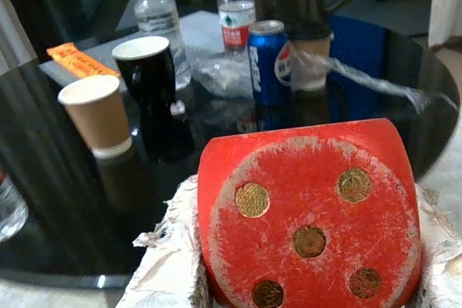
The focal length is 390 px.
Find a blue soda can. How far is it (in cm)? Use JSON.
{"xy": [268, 48], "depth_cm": 57.7}
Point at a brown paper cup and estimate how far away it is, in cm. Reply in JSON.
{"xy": [308, 72], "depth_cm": 63.4}
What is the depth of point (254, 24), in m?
0.591
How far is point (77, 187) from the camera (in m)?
0.519
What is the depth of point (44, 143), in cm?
61.8
